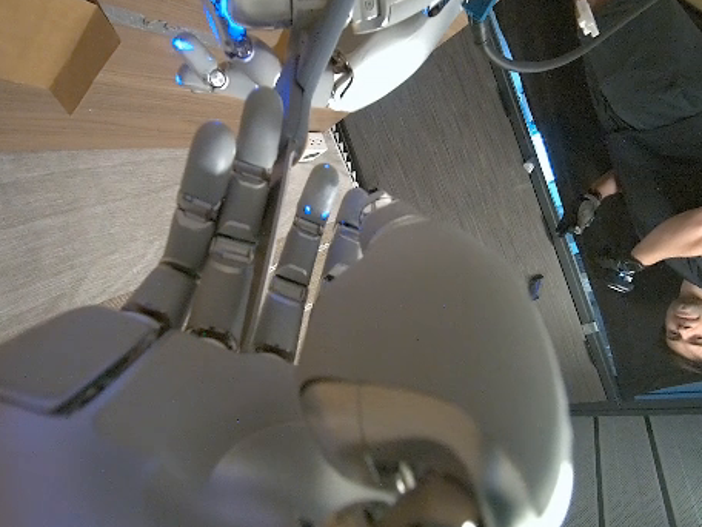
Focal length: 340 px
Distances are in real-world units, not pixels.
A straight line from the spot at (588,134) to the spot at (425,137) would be 0.80 meters long.
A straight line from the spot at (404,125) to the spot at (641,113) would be 1.19 meters long.
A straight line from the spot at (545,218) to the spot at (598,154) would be 0.34 meters long.
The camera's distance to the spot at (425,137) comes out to 2.16 meters.
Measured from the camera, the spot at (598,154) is 1.78 meters away.
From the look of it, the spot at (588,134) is 1.78 meters from the camera.
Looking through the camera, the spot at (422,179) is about 2.21 meters away.
